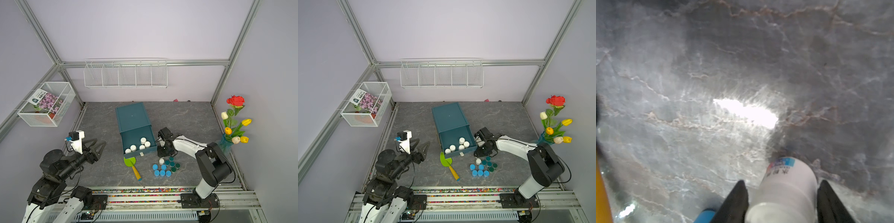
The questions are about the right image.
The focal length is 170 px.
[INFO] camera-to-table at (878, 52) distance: 2.6 inches
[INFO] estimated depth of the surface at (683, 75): 4.8 inches
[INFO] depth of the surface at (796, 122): 3.8 inches
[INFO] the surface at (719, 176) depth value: 5.5 inches
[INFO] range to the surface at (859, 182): 3.6 inches
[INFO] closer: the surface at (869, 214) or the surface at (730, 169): The surface at (869, 214)
